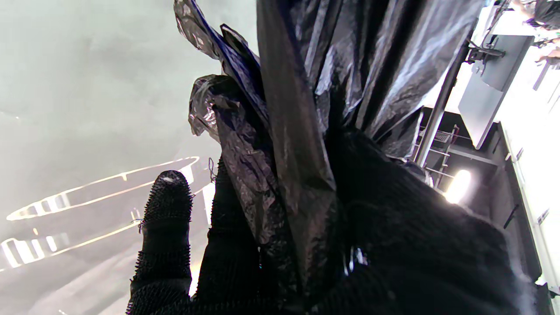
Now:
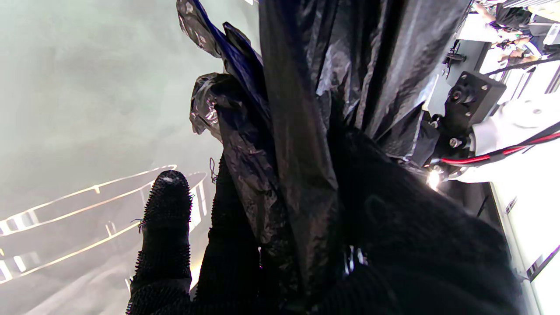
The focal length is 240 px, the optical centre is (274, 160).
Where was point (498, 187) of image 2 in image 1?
[530, 196]
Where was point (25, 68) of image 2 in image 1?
[62, 56]
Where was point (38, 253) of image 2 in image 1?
[68, 235]
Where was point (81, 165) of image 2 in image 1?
[110, 152]
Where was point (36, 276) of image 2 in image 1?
[66, 256]
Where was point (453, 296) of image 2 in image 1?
on the gripper
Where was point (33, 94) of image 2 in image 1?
[69, 81]
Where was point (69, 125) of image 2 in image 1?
[101, 112]
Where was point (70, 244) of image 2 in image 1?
[98, 228]
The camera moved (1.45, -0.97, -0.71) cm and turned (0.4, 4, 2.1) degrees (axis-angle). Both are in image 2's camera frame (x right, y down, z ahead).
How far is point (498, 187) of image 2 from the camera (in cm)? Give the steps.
Same point in image 1: (530, 196)
Lens distortion: too large to triangulate
Depth by eye ≈ 320.7 cm
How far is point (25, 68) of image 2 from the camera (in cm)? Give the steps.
Same point in image 1: (62, 56)
Lens distortion: too large to triangulate
Depth by eye ≈ 37.7 cm
